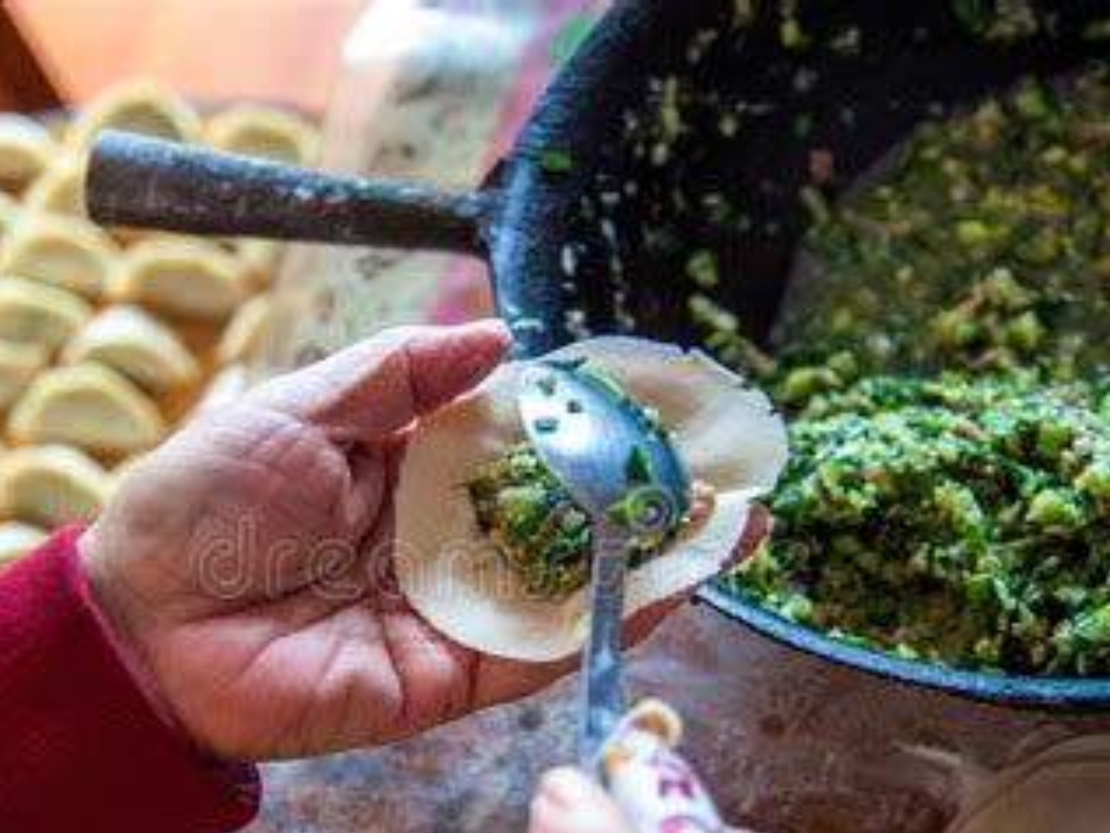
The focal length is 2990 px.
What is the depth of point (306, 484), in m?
0.716
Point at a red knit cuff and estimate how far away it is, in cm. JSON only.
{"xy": [57, 733], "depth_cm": 71.2}
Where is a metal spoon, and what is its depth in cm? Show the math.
Position in the image: (614, 505)
Edge pixels: (586, 362), (600, 775)
Span in the image = √((600 − 586)² + (775 − 362)²) = 413 px
True span ≈ 9.6 cm
Depth = focal length × true span / span in the image = 2990 × 9.6 / 413 = 69.5 cm
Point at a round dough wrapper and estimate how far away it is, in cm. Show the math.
Position in the image: (495, 425)
Edge pixels: (397, 575), (772, 407)
Span in the image = √((772 − 397)² + (575 − 407)²) = 411 px
True span ≈ 9.9 cm
Depth = focal length × true span / span in the image = 2990 × 9.9 / 411 = 72.0 cm
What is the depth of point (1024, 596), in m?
0.740
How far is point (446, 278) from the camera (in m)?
0.951
